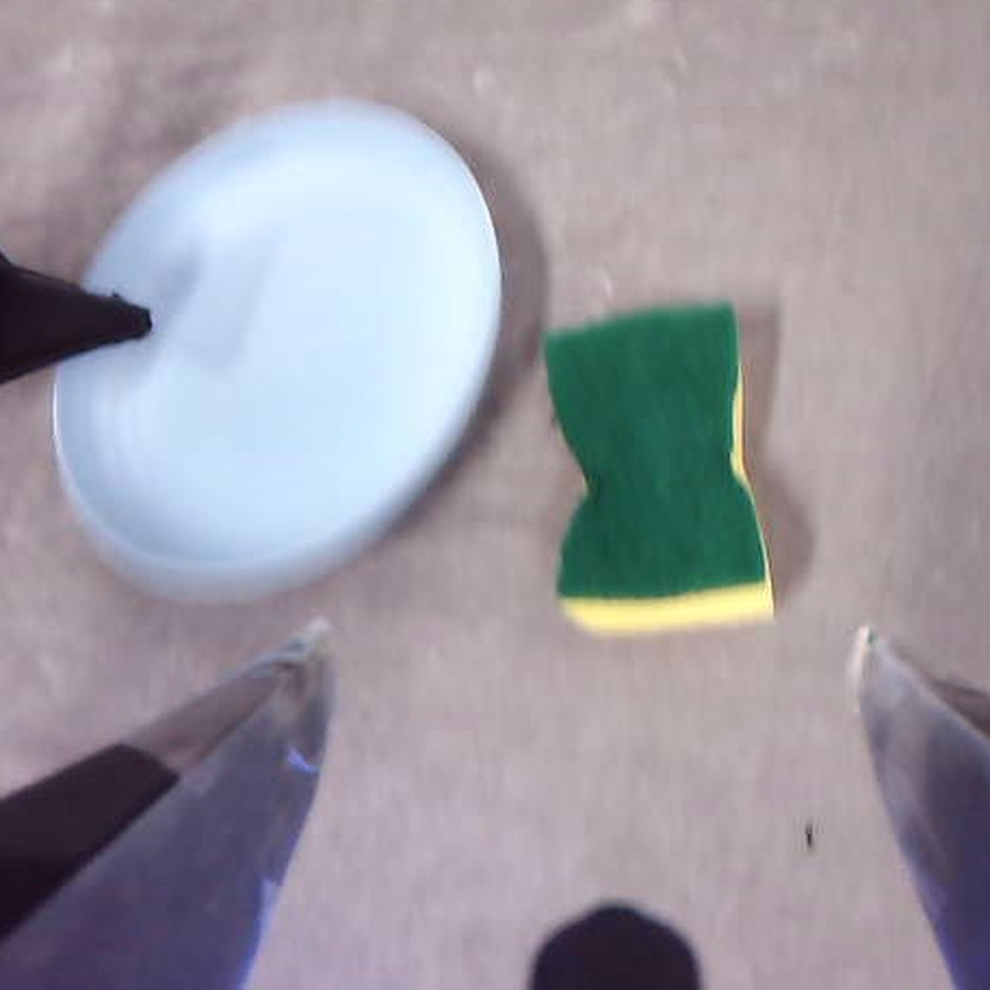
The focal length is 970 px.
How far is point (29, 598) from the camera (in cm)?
41.1
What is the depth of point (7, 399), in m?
0.450
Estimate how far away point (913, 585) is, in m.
0.310
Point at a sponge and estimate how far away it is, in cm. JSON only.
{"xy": [661, 546], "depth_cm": 30.2}
